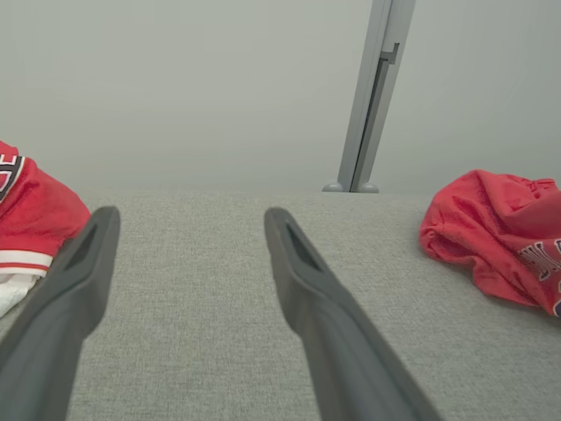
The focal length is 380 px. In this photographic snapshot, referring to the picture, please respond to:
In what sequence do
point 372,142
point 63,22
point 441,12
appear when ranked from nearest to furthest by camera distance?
point 63,22 < point 441,12 < point 372,142

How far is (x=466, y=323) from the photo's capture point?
284 mm

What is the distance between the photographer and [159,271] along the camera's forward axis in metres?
0.287

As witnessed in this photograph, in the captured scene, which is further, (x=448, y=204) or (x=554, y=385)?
(x=448, y=204)

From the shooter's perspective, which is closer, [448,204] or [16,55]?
[448,204]

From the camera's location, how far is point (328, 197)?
0.446 meters

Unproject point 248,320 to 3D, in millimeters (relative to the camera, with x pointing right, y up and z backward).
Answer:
(-22, -74, -257)

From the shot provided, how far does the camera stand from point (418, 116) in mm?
727

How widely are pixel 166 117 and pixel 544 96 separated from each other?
0.669 metres

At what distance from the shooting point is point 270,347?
0.791 ft

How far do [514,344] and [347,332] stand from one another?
0.253 metres

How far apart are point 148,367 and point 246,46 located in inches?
21.26

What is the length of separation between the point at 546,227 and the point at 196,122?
52.3 cm

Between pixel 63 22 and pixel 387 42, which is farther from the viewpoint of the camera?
pixel 387 42

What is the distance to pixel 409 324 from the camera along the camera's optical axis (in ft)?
0.908

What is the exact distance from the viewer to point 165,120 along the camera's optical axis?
2.123 ft

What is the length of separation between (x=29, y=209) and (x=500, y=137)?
794 millimetres

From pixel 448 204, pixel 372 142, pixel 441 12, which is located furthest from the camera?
pixel 372 142

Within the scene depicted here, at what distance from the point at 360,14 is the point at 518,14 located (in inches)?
10.14

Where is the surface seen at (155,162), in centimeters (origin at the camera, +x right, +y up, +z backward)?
(-23.6, 8.9, -68.4)

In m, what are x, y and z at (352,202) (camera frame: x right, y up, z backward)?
(0.076, 0.009, -0.440)

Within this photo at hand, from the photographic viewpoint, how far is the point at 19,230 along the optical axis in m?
0.242

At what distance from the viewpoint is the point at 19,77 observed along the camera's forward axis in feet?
1.852
